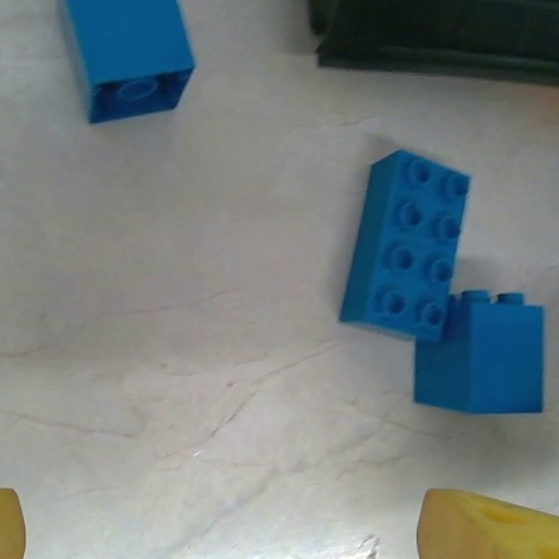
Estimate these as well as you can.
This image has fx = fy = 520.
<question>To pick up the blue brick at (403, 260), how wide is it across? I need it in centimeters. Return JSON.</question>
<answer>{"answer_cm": 3.5}</answer>
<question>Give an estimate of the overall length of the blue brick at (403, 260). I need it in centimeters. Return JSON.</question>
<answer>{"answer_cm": 6.2}</answer>
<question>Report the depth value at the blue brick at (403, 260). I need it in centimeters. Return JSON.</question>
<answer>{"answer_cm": 18.4}</answer>
